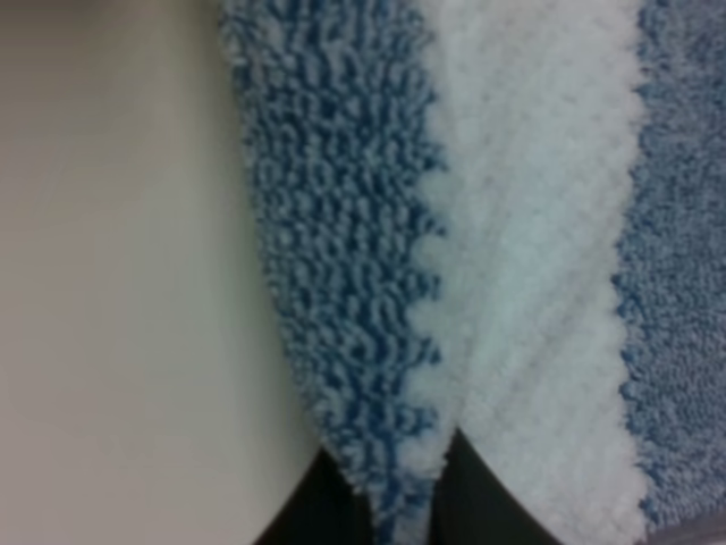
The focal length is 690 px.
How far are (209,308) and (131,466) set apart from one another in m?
0.045

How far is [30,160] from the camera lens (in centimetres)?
17.1

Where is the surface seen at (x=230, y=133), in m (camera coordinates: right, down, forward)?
(-0.034, -0.035, 0.175)

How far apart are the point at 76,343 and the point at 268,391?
50 millimetres

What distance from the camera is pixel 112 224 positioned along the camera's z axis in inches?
6.92

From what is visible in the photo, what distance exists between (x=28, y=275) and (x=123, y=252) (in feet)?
0.075

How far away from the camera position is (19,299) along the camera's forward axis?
0.568ft

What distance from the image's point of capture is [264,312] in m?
0.181

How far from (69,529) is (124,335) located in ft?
0.169

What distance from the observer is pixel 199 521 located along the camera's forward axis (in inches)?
7.17

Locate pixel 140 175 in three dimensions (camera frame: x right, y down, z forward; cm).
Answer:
(-5.7, -2.5, 17.5)

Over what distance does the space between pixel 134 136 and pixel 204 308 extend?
1.83 inches

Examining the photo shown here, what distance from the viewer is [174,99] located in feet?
0.569

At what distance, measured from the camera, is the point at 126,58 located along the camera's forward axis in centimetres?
17.1

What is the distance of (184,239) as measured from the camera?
178mm

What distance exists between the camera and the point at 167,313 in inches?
7.06

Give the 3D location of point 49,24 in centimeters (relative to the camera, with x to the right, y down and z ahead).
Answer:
(-7.6, -6.0, 16.7)

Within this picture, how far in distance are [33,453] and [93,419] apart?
0.017 m
